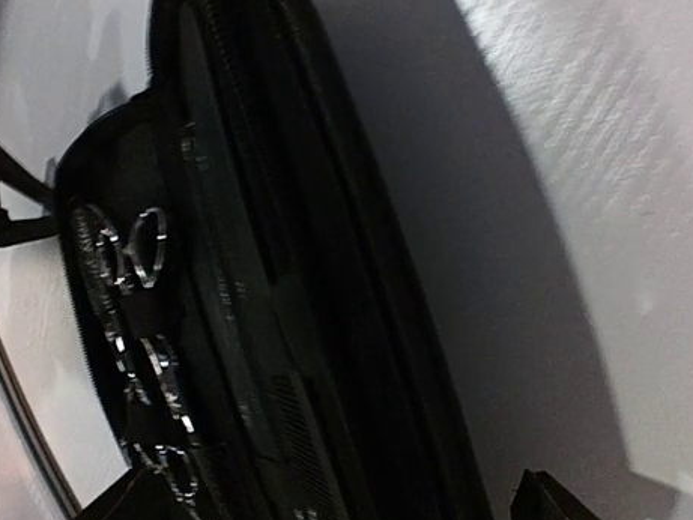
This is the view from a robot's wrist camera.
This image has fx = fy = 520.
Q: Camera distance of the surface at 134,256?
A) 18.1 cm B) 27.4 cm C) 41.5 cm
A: A
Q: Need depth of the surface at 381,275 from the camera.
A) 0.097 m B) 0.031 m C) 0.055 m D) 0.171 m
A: A
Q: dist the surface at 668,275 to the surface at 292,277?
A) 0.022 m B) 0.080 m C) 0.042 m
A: B
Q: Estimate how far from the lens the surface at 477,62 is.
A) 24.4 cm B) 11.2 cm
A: B
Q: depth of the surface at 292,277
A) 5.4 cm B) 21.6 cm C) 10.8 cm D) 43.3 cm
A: C
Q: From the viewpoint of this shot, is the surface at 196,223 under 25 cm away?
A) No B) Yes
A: B
